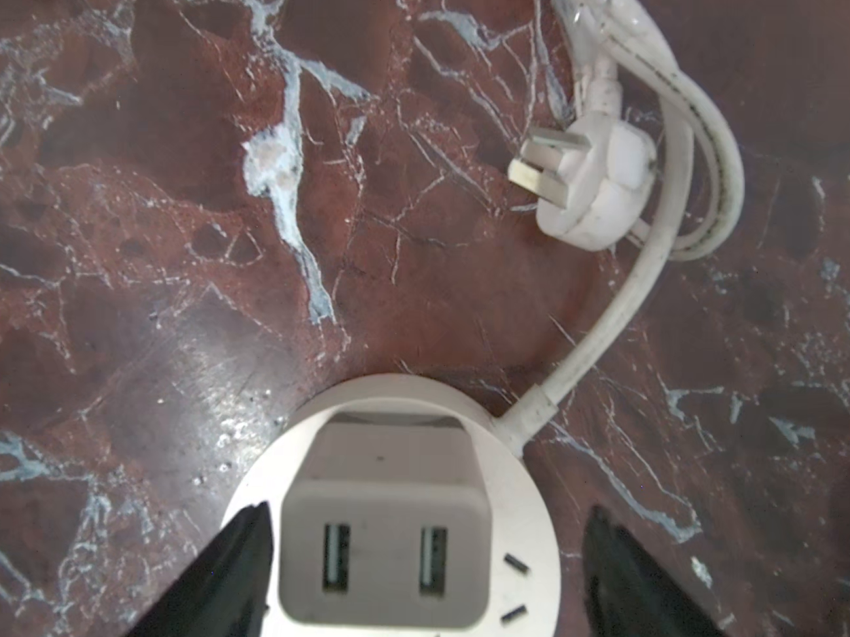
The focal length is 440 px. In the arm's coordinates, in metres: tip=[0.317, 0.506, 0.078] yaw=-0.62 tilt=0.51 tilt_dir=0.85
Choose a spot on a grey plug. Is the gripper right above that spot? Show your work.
Grey plug: at (387, 543)
Spot straight below the gripper: (422, 529)
Gap right in the image ≈ -0.007 m
Gap up in the image ≈ 0.005 m (measured parallel to the ground, though from here the point appears below the landing spot)
Image right, in the arm's axes = (cos(yaw), sin(yaw)) = (cos(-0.62), sin(-0.62)) = (0.814, -0.581)
Image up, in the arm's axes = (-sin(yaw), cos(yaw)) = (0.581, 0.814)
Move = gap right * image right + gap up * image up = -0.007 * (0.814, -0.581) + 0.005 * (0.581, 0.814) = (-0.003, 0.008) m
New position = tip + move = (0.317, 0.506) + (-0.003, 0.008) = (0.314, 0.514) m
Distance to move = sqrt((-0.003)^2 + 0.008^2) = 0.009 m
Lined up (within 0.02 m)? 0.009 < 0.02, so yes
